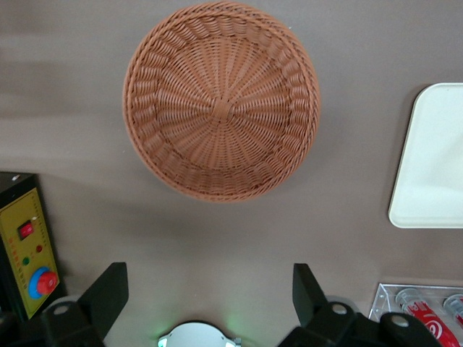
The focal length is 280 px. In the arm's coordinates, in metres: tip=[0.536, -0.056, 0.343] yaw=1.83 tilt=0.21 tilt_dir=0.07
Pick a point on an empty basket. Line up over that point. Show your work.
Empty basket: pixel (221, 101)
Spot straight below the gripper: (232, 137)
Gap right in the image ≈ -0.017 m
Gap up in the image ≈ 0.058 m
Image right, in the arm's axes = (cos(yaw), sin(yaw)) = (cos(1.83), sin(1.83)) = (-0.256, 0.967)
Image up, in the arm's axes = (-sin(yaw), cos(yaw)) = (-0.967, -0.256)
Move = gap right × image right + gap up × image up = -0.017 × (-0.256, 0.967) + 0.058 × (-0.967, -0.256) = (-0.052, -0.031) m
Goal = tip + move = (0.536, -0.056) + (-0.052, -0.031) = (0.484, -0.087) m
Distance to move = √((-0.052)² + (-0.031)²) = 0.061 m
Already lined up (within 0.02 m)? 0.061 ≥ 0.02, so no
